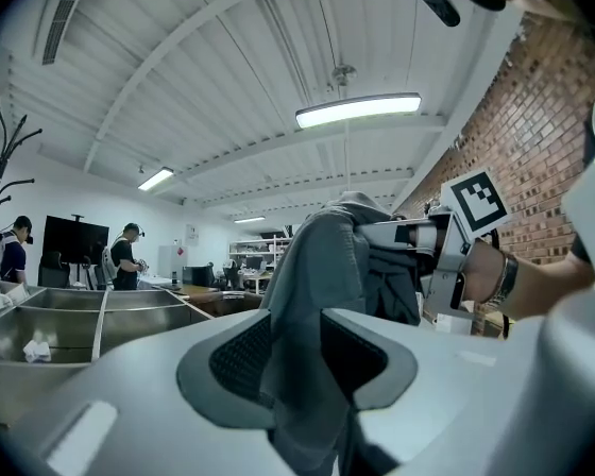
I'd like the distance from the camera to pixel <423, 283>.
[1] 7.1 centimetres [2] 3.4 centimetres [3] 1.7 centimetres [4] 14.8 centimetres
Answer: [4] 14.8 centimetres
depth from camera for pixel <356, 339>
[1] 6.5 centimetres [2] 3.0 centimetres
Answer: [1] 6.5 centimetres
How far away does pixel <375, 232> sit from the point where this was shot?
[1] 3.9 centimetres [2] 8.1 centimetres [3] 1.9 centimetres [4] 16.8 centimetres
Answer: [4] 16.8 centimetres
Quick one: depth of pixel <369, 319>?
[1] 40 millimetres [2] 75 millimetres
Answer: [2] 75 millimetres
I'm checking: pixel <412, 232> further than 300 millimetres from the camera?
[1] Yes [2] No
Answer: [2] No
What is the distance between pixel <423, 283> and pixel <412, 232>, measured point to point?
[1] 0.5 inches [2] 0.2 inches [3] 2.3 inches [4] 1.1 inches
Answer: [3] 2.3 inches
